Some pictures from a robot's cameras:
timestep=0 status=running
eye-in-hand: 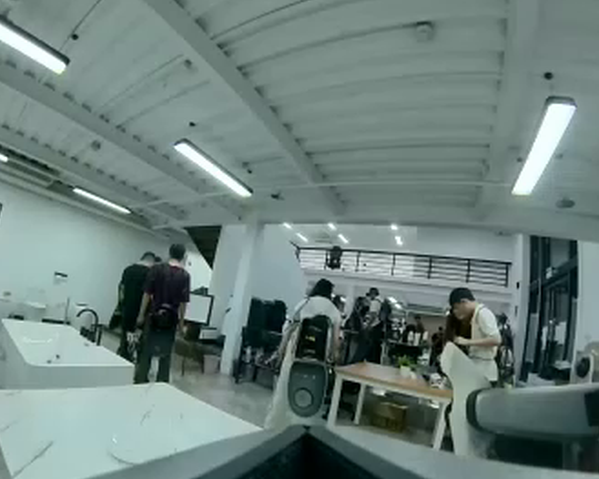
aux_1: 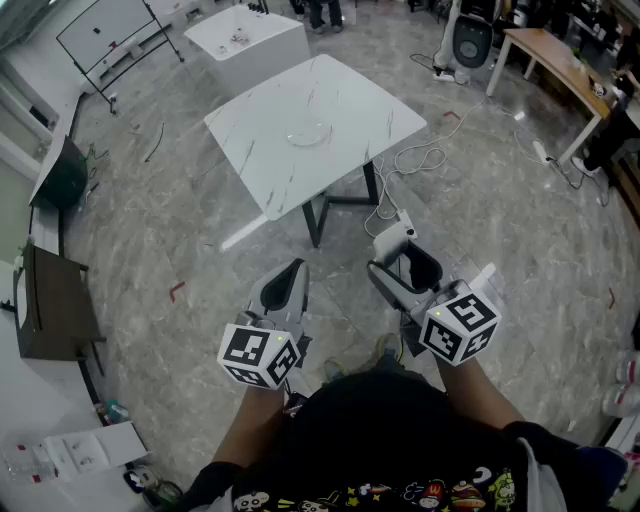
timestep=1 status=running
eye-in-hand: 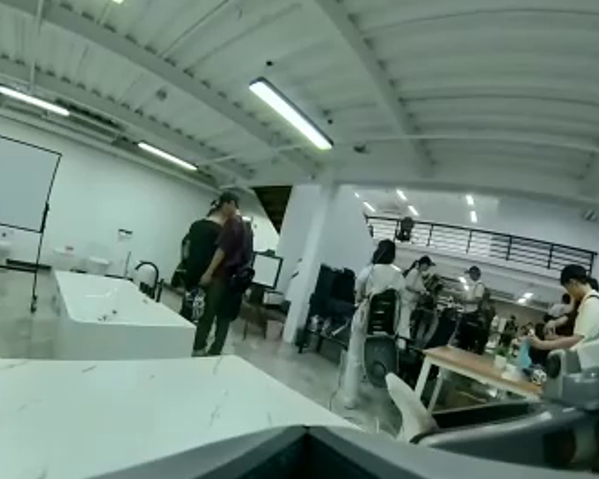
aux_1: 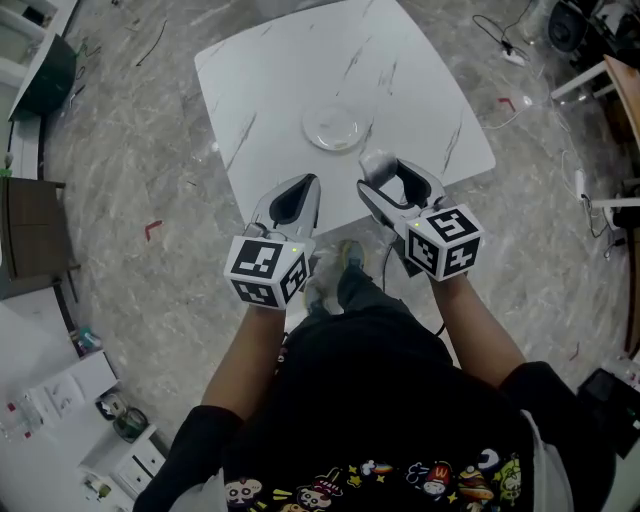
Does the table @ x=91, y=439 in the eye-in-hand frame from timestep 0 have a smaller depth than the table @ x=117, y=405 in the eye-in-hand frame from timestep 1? No
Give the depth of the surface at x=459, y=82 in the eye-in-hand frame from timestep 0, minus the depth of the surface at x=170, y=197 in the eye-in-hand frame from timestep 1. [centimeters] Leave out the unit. -341
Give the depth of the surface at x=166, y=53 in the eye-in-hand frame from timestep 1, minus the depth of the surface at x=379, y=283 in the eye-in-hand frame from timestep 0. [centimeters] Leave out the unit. -430
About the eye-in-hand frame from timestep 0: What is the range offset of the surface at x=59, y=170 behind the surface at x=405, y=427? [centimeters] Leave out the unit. 130
